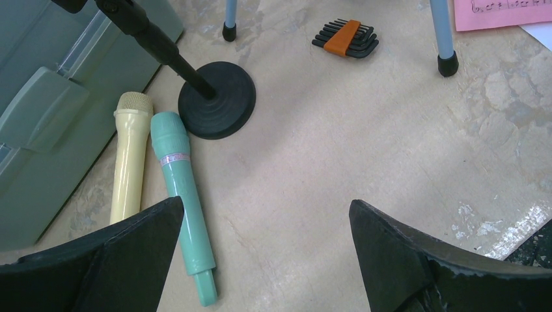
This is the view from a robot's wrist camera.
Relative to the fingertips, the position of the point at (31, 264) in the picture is lower.
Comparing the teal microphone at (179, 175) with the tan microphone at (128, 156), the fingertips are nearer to the teal microphone.
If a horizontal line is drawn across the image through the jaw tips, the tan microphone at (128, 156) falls above it.
